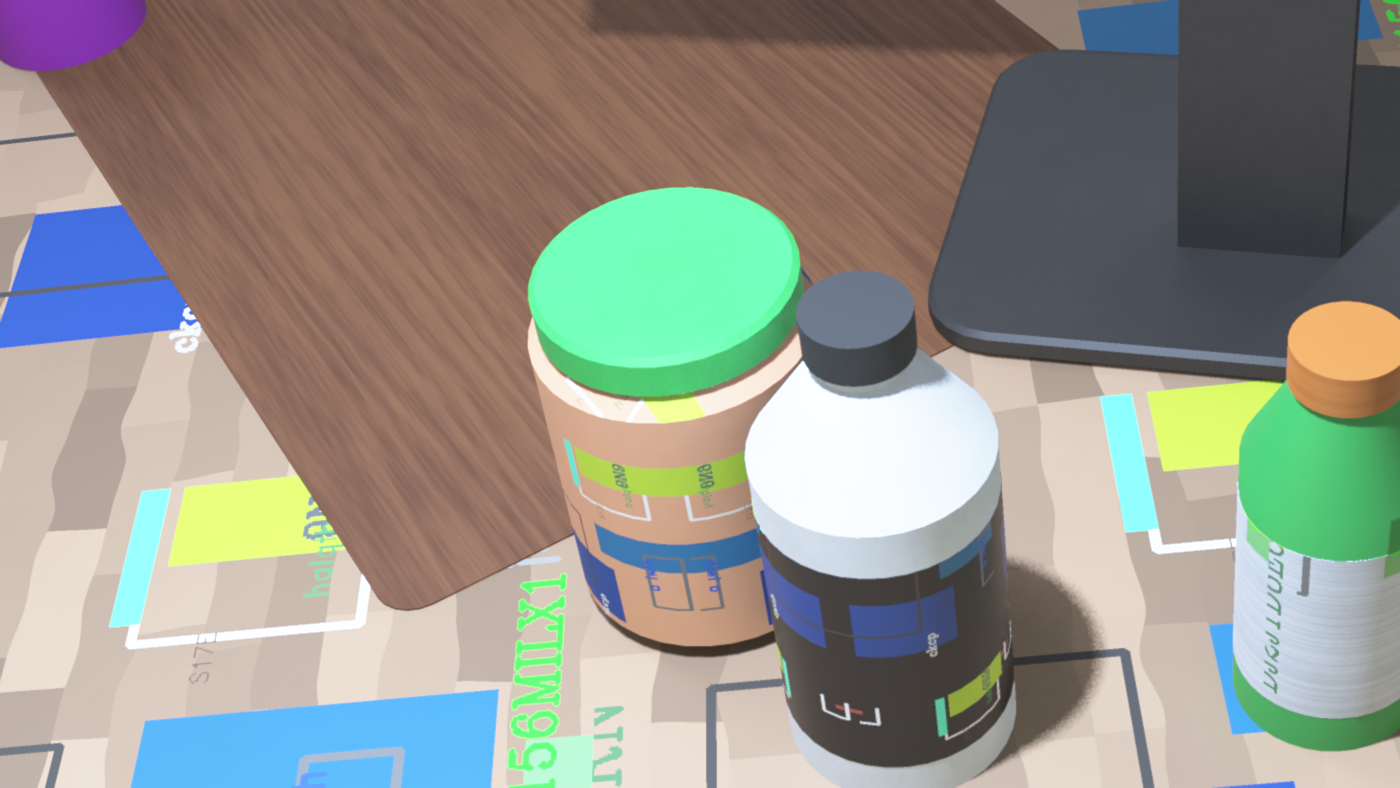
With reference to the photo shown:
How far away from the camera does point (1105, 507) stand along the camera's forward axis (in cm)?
74.9

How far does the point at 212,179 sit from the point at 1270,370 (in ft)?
1.402

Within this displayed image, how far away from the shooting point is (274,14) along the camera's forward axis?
1.029 metres

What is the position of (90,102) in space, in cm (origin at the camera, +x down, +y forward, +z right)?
(-12.4, 99.7, -25.9)

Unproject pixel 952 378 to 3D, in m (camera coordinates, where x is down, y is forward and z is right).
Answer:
(-0.004, 0.620, 0.067)

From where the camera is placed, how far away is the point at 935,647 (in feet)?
2.081

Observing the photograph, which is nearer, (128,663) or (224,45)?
(128,663)

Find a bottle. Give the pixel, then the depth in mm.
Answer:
(1323, 537), 611 mm

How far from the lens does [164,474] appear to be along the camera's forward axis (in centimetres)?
82.1

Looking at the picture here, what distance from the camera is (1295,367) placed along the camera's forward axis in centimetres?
59.7

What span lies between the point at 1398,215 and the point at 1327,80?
8.3cm

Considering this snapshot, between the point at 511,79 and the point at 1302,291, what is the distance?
0.344 m

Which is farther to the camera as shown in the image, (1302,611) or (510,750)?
(510,750)

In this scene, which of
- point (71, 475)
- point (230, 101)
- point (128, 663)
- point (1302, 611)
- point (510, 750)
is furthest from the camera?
point (230, 101)

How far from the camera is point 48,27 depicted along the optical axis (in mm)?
1005

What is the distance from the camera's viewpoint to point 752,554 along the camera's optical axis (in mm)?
697

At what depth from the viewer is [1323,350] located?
0.596m

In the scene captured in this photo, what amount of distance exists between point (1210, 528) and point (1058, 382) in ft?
0.273
